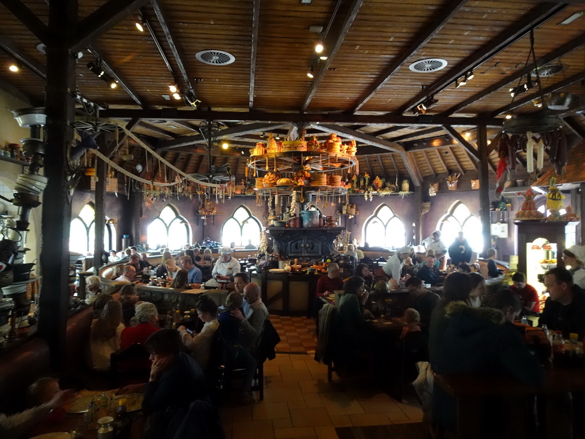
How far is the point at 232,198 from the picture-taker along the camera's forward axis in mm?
17109

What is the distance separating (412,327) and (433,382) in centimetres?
150

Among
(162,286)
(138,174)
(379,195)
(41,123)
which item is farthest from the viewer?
(379,195)

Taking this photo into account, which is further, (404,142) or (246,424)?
(404,142)

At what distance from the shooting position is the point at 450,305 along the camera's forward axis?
3.00 metres

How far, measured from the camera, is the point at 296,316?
352 inches

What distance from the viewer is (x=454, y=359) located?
9.57ft

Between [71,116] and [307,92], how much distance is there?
15.1 ft

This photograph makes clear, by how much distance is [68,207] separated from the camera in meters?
3.96

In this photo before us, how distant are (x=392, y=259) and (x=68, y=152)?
6.24 m

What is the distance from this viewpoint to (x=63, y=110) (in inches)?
151

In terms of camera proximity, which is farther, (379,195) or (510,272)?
(379,195)

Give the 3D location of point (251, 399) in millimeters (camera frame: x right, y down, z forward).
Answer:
(-480, 2110, 4574)

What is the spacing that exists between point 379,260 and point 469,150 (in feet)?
14.9

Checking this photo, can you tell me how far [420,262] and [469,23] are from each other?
6.24 m

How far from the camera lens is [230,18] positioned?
16.0 ft

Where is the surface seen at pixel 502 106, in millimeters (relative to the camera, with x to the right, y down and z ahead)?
(4662, -2505, 8648)

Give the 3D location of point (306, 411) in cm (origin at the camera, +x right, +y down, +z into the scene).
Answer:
(16, 214, 435)

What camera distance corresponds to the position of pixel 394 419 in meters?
4.14

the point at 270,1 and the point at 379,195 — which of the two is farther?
the point at 379,195

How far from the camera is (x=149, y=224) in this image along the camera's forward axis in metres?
15.3

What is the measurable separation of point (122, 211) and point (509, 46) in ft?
42.7

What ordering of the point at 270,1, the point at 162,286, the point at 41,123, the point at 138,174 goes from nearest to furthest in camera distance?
1. the point at 41,123
2. the point at 270,1
3. the point at 162,286
4. the point at 138,174
